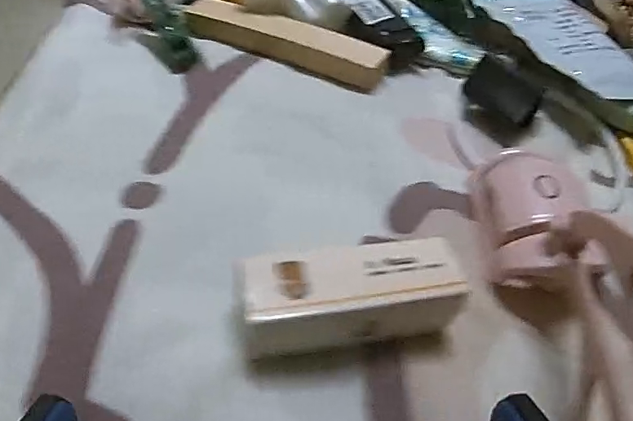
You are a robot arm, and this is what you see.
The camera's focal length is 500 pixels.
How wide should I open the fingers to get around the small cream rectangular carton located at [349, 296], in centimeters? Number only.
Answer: 2.5
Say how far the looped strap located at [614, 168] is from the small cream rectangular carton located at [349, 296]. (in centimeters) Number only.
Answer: 15.6
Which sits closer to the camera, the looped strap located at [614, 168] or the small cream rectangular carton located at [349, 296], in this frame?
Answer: small cream rectangular carton
